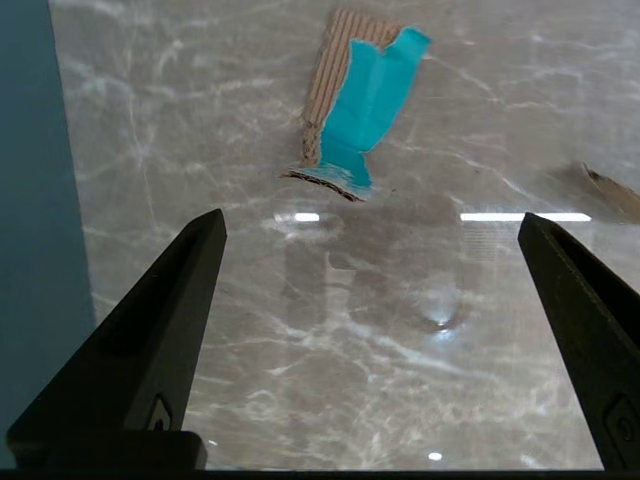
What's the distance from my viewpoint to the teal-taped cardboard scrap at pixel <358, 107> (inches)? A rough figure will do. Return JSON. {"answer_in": 8}
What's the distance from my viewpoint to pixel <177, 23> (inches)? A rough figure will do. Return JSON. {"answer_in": 8}
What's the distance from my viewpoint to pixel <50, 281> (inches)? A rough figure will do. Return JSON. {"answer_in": 8}
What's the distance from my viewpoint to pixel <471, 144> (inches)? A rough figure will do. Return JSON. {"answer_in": 8}
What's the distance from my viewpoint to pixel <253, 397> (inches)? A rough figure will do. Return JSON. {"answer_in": 9}
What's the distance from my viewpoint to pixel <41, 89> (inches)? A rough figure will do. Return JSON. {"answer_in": 8}
